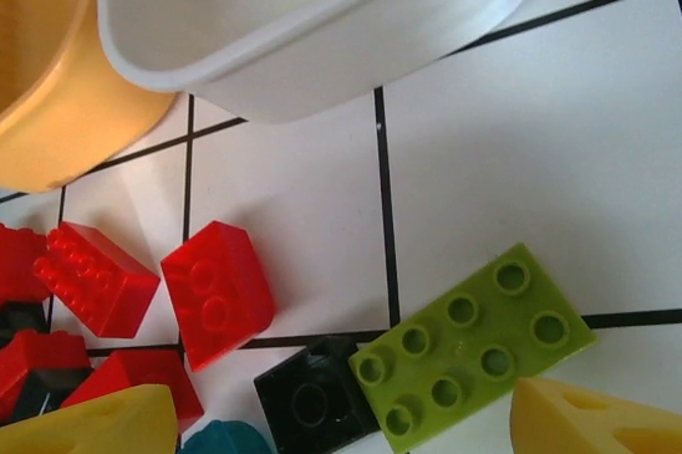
How wide is the square green brick at (502, 326) where the fingers would close on it (mm)?
30 mm.
Need the square green brick at (502, 326)'s length. Report lengths in mm.
62 mm.
Which is closer to where the photo was taken from, the square green brick at (502, 326) or the orange tub at (32, 108)?
The square green brick.
Guess how far the white tub at (193, 23) is from the lens. Report lengths in mm.
212 mm.
